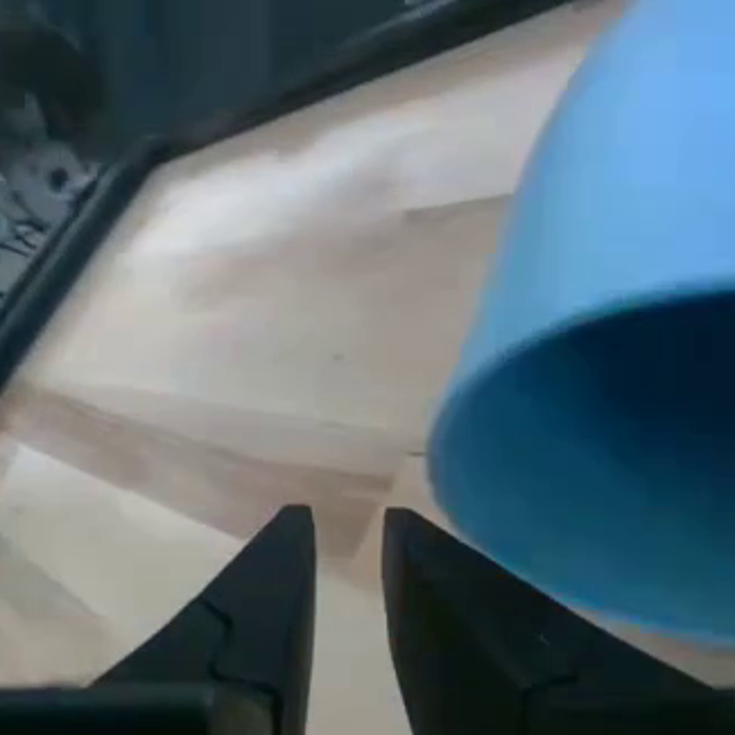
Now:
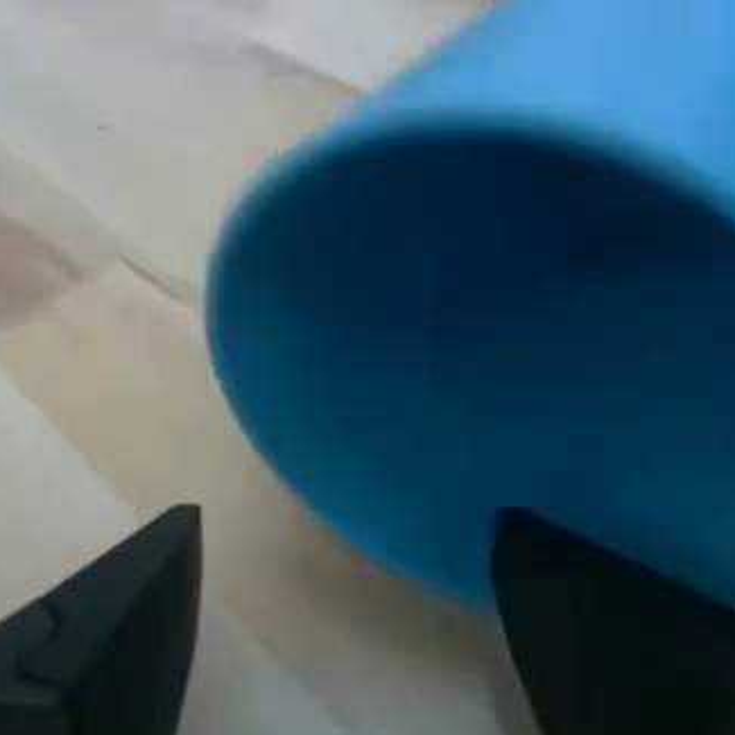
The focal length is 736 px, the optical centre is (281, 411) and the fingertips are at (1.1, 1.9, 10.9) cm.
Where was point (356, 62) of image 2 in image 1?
[496, 171]
